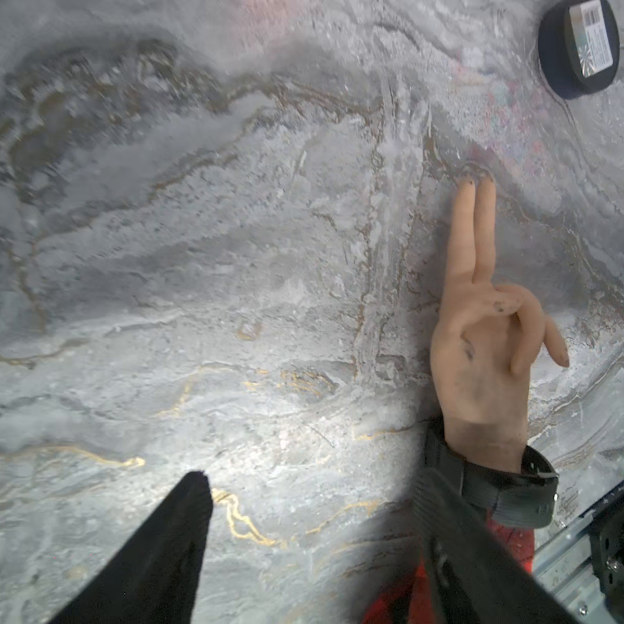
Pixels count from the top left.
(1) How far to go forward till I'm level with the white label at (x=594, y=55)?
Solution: about 11.4 in
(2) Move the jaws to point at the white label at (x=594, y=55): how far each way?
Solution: 9.5 in to the right / 4.9 in up
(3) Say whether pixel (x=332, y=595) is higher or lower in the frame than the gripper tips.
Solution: lower
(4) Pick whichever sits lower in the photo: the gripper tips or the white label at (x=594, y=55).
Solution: the gripper tips
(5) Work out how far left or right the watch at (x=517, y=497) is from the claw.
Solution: 4.7 in to the right
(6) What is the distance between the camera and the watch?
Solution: about 8.0 in
